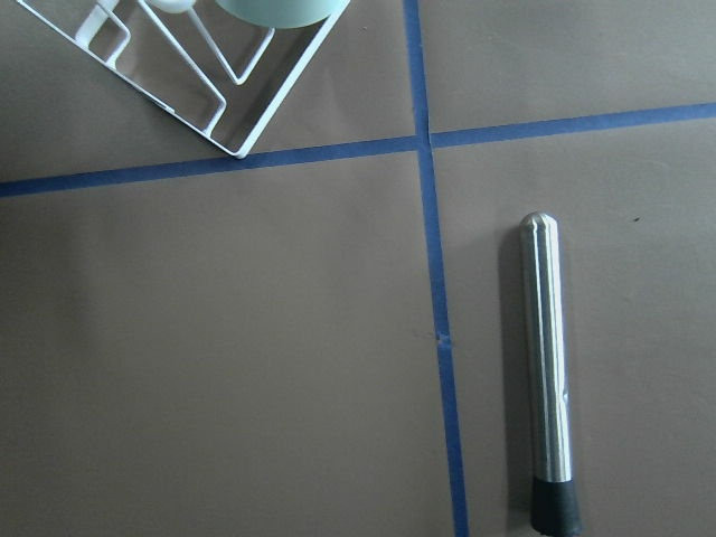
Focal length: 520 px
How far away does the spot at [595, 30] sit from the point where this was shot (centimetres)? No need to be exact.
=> 34 centimetres.
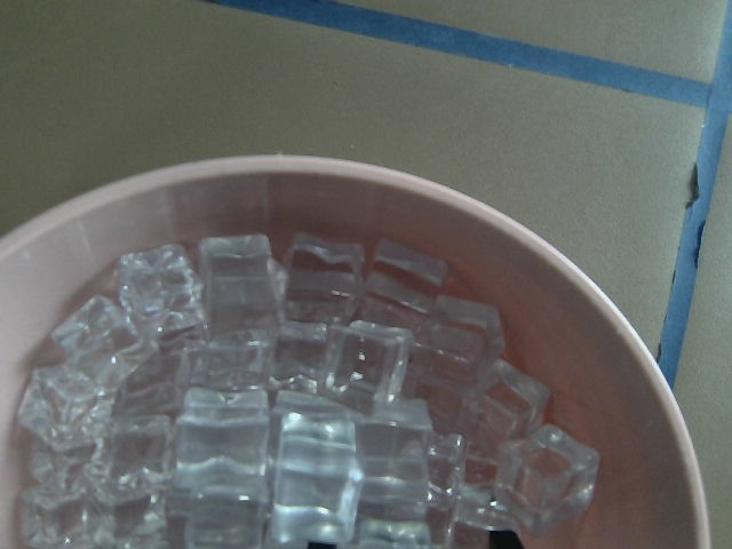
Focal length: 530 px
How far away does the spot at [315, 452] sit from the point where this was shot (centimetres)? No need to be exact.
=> 14 centimetres.
